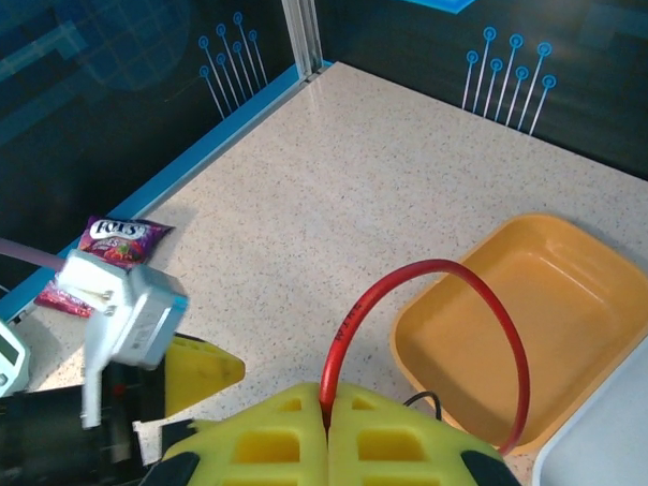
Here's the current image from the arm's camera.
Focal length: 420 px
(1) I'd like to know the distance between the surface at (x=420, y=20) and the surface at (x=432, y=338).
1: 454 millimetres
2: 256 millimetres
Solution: 1
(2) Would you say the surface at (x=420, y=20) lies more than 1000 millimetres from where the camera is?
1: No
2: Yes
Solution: 1
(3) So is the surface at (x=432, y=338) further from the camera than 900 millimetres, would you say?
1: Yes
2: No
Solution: 2
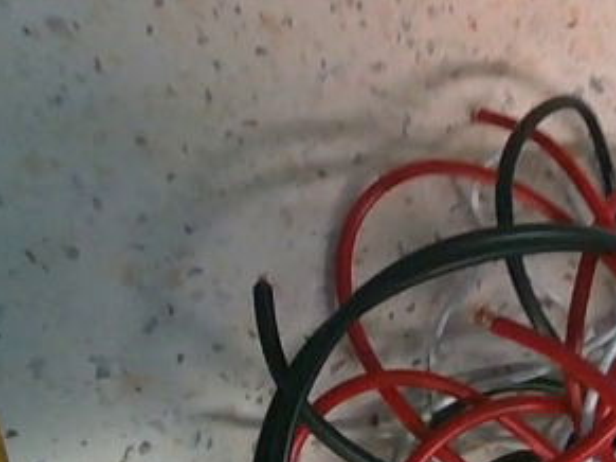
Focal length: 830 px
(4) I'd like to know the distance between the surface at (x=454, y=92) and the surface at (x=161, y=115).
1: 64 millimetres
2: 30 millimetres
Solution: 1
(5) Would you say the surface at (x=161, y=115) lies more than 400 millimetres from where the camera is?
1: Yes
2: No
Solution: 2
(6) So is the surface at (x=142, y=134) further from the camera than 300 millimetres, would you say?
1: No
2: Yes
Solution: 1
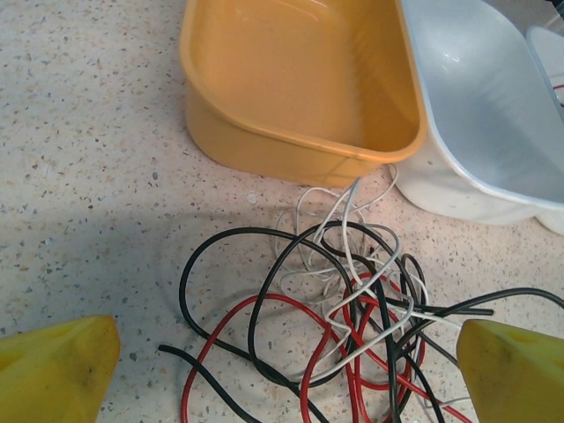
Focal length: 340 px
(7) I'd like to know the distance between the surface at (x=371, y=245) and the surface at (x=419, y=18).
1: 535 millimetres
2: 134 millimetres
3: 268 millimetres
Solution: 3
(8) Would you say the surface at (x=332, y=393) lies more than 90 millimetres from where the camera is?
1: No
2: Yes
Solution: 2
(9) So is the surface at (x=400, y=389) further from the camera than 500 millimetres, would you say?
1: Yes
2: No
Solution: 2
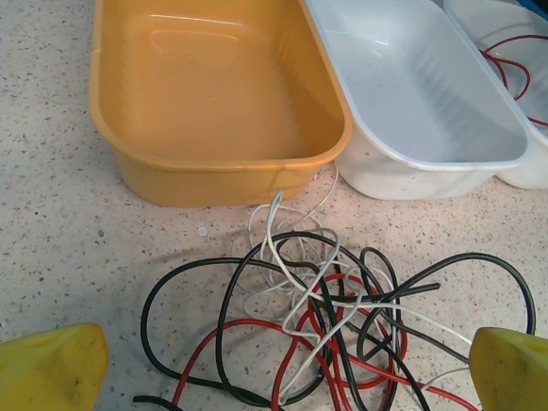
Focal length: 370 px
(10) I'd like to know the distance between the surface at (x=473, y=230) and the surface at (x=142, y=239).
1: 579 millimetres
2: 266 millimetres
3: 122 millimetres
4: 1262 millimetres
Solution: 2
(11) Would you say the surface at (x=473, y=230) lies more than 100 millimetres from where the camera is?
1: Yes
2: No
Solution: 1
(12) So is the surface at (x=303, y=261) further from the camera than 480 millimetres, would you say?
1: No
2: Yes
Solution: 1
